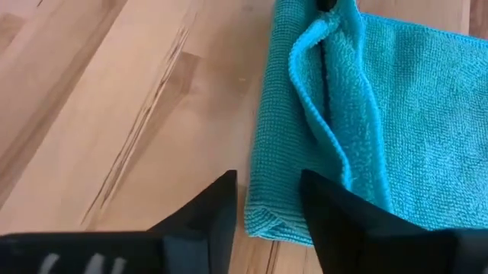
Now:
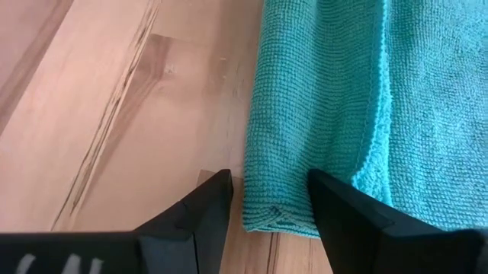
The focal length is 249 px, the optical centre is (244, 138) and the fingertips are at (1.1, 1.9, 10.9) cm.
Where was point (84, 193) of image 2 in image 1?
[114, 188]
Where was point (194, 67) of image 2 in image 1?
[217, 85]
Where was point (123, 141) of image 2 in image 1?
[150, 147]
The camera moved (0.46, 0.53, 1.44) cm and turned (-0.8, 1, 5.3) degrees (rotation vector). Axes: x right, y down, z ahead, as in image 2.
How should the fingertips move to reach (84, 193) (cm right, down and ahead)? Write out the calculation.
Same point in image 1: (114, 188)
Lens distortion: small
Without the rotation = (114, 188) rotated by (0.8, -1, -5.3) degrees = (114, 197)
Disparity in x = 114 - 84 = 30 px
Pixels from centre = 114 - 244 = -130 px
Depth = (focal length * move right - pixels from centre * move ahead) / disparity = (249 * 0.46 - (-130) * 1.44) / 30 = (114.54 - (-187.2)) / 30 = 301.74 / 30 = 10.1 cm
Right of the camera = (x - centre x) * depth / focal length = (84 - 244) * 10.1 / 249 = -6.5 cm
Down from the camera = (y - centre y) * depth / focal length = (193 - 138) * 10.1 / 249 = 2.2 cm
From the fingertips = (right, down, depth) - fingertips = (-6.5, 2.2, 10.1) - (1.1, 1.9, 10.9) = (-7.6, 0.3, -0.8) cm
Between the fingers? no
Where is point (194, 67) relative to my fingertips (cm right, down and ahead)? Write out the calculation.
Same point in image 1: (217, 85)
Lens distortion: small
Without the rotation = (217, 85) rotated by (0.8, -1, -5.3) degrees = (208, 84)
Disparity in y = 84 - 67 = 17 px
Pixels from centre = 84 - 138 = -54 px
Depth = (focal length * move down - pixels from centre * move ahead) / disparity = (249 * 0.53 - (-54) * 1.44) / 17 = (131.97 - (-77.76)) / 17 = 209.73 / 17 = 12.3 cm
Right of the camera = (x - centre x) * depth / focal length = (194 - 244) * 12.3 / 249 = -2.5 cm
Down from the camera = (y - centre y) * depth / focal length = (67 - 138) * 12.3 / 249 = -3.5 cm
From the fingertips = (right, down, depth) - fingertips = (-2.5, -3.5, 12.3) - (1.1, 1.9, 10.9) = (-3.6, -5.4, 1.4) cm
Between the fingers? no
